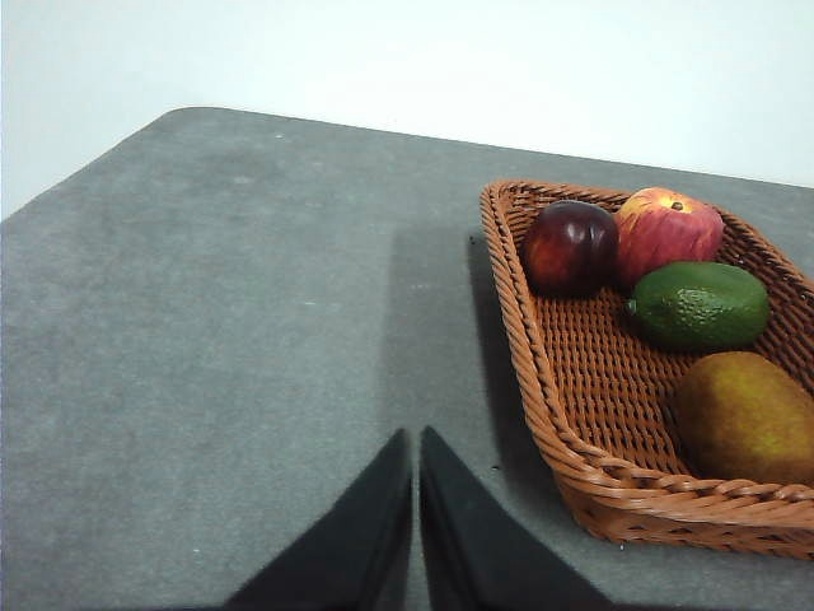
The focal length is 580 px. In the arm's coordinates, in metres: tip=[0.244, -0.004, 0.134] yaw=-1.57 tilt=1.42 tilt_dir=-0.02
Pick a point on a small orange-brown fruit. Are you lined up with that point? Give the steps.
Small orange-brown fruit: at (749, 418)
Spot straight below the gripper: below the image
Offset right in the image ≈ 0.149 m
Offset up in the image ≈ 0.100 m
Image right, in the arm's axes = (cos(yaw), sin(yaw)) = (cos(-1.57), sin(-1.57)) = (0.001, -1.000)
Image up, in the arm's axes = (-sin(yaw), cos(yaw)) = (1.000, 0.001)
Move = offset right × image right + offset up × image up = 0.149 × (0.001, -1.000) + 0.100 × (1.000, 0.001) = (0.100, -0.149) m
New position = tip + move = (0.244, -0.004) + (0.100, -0.149) = (0.344, -0.153) m
Length of the move = √(0.100² + (-0.149)²) = 0.179 m
Lined up (within 0.02 m)? 0.179 ≥ 0.02, so no
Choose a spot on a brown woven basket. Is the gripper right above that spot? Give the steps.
Brown woven basket: at (560, 434)
Spot straight below the gripper: below the image
Offset right in the image ≈ 0.057 m
Offset up in the image ≈ 0.068 m
Image right, in the arm's axes = (cos(yaw), sin(yaw)) = (cos(-1.57), sin(-1.57)) = (0.001, -1.000)
Image up, in the arm's axes = (-sin(yaw), cos(yaw)) = (1.000, 0.001)
Move = offset right × image right + offset up × image up = 0.057 × (0.001, -1.000) + 0.068 × (1.000, 0.001) = (0.068, -0.057) m
New position = tip + move = (0.244, -0.004) + (0.068, -0.057) = (0.312, -0.061) m
Length of the move = √(0.068² + (-0.057)²) = 0.089 m
Lined up (within 0.02 m)? 0.089 ≥ 0.02, so no
